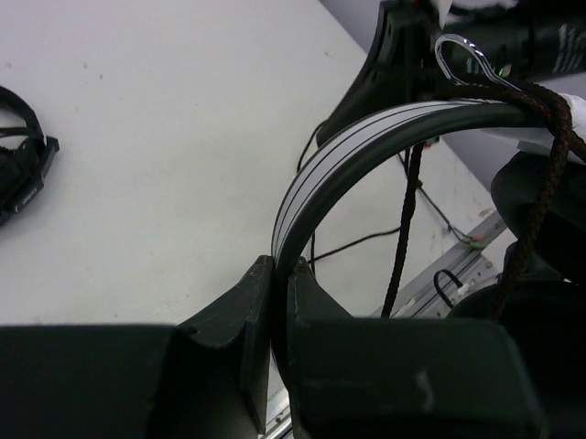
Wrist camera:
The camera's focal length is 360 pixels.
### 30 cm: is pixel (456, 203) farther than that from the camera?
Yes

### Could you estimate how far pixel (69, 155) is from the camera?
44 cm

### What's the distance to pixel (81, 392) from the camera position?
3 cm

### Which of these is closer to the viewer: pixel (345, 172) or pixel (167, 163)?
Pixel (345, 172)

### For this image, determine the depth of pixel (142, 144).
48 cm

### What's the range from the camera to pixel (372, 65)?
27 cm

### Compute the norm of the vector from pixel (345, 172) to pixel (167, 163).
42 cm

